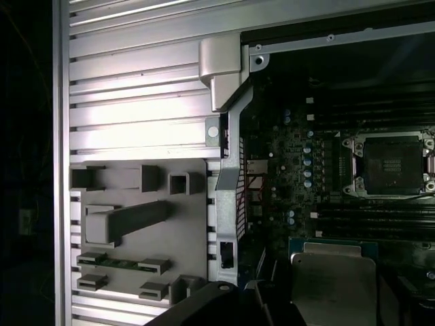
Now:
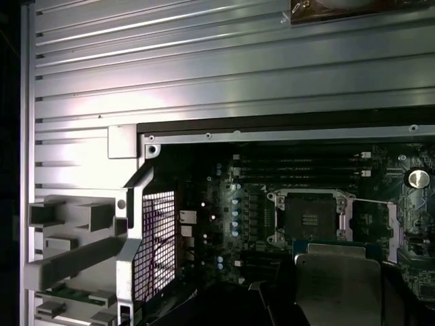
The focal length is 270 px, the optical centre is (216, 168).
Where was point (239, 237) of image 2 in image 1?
[311, 189]
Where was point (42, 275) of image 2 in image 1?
[108, 226]
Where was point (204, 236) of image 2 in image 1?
[273, 188]
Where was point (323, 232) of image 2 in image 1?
[409, 178]
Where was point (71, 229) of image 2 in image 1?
[112, 195]
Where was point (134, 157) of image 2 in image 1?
[237, 70]
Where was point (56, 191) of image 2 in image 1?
[94, 156]
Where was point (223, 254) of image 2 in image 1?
[293, 208]
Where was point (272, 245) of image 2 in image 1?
[350, 195]
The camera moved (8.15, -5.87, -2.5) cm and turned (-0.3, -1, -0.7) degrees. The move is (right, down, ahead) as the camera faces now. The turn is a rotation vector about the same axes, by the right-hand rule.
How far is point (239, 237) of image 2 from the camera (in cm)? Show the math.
In image 1: (311, 189)
Lens distortion: small
Without the rotation = (311, 189) rotated by (0.3, 1, 0.7) degrees = (316, 189)
Disparity in x = 316 - 239 = 77 px
Pixels from centre = 316 - 216 = 100 px
Depth = (focal length · move right - pixels from centre · move ahead) / disparity = (270 · 8.15 - 100 · (-2.5)) / 77 = (2200.5 - (-250)) / 77 = 2450.5 / 77 = 31.8 cm
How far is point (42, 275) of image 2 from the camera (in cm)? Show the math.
In image 1: (108, 226)
Lens distortion: small
Without the rotation = (108, 226) rotated by (0.3, 1, 0.7) degrees = (113, 223)
Disparity in x = 113 - 42 = 71 px
Pixels from centre = 113 - 216 = -103 px
Depth = (focal length · move right - pixels from centre · move ahead) / disparity = (270 · 8.15 - (-103) · (-2.5)) / 71 = (2200.5 - 257.5) / 71 = 1943 / 71 = 27.4 cm
